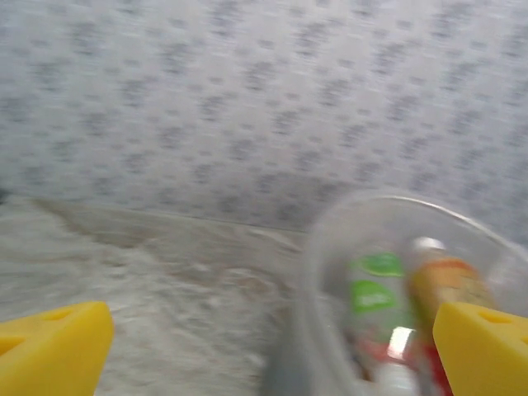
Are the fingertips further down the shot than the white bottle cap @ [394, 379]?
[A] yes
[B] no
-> B
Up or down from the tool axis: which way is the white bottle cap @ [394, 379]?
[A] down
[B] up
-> A
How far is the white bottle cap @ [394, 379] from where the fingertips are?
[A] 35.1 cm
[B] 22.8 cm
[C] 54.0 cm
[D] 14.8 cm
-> B
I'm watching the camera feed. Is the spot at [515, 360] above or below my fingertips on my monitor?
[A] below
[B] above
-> A
